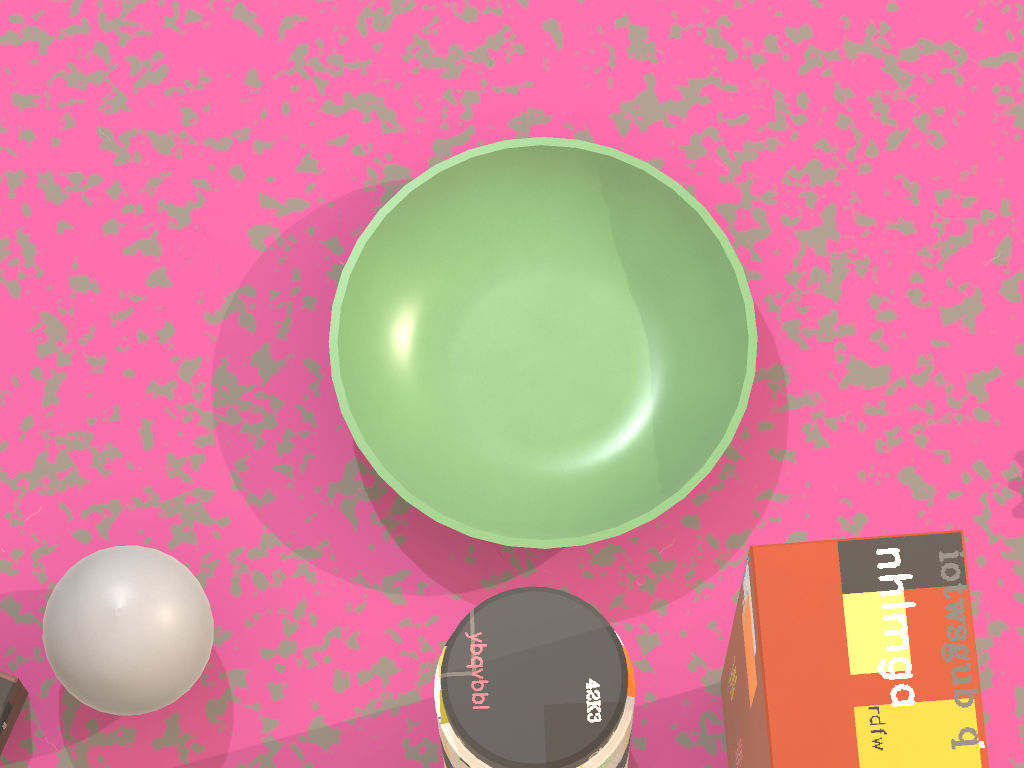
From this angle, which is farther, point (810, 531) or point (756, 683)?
point (810, 531)

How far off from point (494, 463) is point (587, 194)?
0.099 meters

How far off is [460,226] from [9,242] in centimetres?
15.9

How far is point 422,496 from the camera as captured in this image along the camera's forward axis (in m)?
1.315

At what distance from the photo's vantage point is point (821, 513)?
1338 millimetres

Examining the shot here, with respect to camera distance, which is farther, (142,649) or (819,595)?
(142,649)

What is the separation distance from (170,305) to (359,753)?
0.172m

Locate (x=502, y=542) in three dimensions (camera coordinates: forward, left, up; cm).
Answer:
(130.6, 0.3, -5.3)

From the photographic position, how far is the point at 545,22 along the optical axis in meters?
1.387

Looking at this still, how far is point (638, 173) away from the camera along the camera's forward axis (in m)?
1.343

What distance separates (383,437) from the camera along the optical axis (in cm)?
132.7

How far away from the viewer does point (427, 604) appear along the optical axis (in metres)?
1.331

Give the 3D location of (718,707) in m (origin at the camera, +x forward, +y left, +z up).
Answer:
(1.321, -0.070, -0.109)

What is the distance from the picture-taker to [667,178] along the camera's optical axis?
1.340m

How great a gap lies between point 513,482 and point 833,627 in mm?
237

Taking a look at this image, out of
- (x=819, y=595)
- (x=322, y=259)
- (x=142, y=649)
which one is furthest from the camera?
(x=322, y=259)

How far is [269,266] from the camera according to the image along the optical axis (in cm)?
136.4
